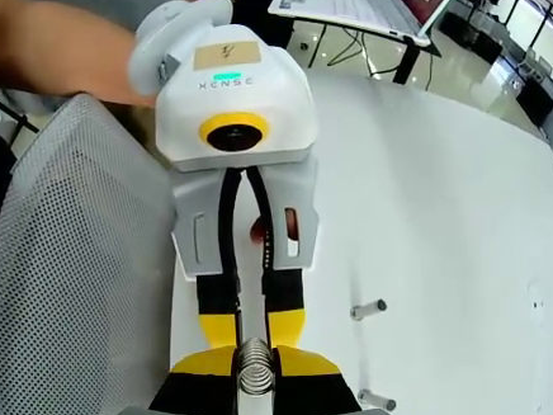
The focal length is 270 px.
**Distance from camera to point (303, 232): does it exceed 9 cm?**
Yep.

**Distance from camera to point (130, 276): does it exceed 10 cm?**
Yep.

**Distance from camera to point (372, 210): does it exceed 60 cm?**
Nope.

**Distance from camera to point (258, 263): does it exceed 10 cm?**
Yep.

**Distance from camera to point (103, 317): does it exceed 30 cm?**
Nope.

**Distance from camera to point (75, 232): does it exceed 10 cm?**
Yep.

